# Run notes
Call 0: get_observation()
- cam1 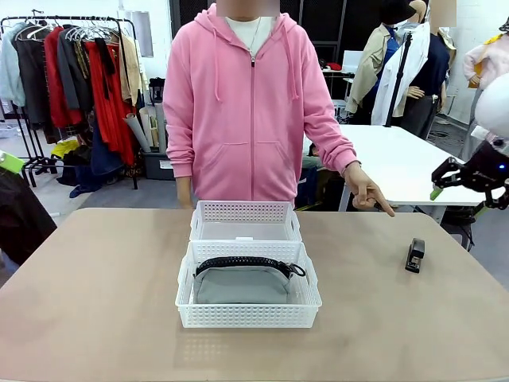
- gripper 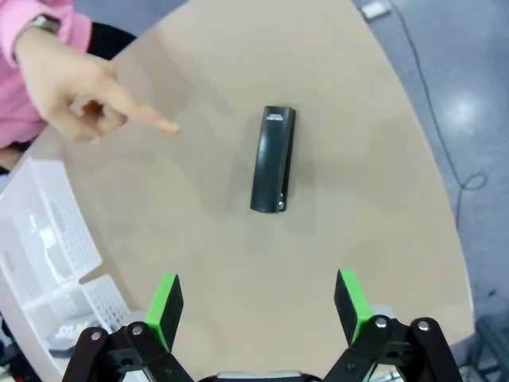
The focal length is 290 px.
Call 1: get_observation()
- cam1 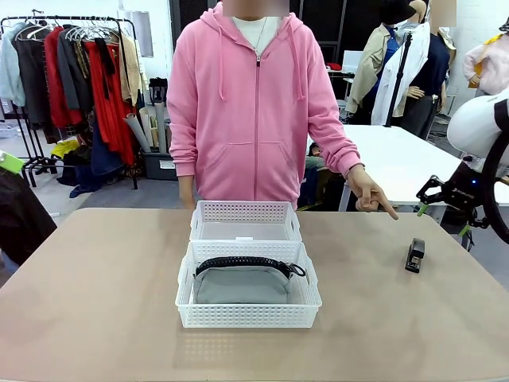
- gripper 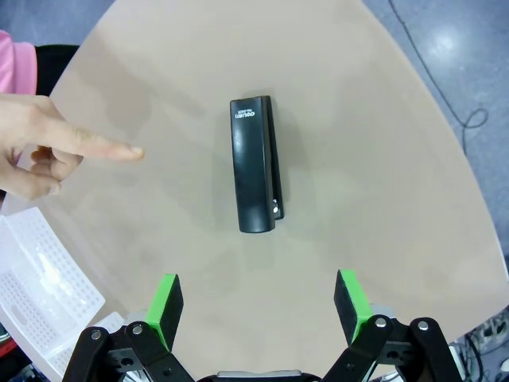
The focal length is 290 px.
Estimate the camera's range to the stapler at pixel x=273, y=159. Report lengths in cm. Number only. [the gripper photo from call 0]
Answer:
28.5
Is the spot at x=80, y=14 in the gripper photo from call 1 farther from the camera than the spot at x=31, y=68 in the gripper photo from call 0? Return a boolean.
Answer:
True
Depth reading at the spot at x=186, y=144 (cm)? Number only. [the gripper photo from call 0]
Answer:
35.8
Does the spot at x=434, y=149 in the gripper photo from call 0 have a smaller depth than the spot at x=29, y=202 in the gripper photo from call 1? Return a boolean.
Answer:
False
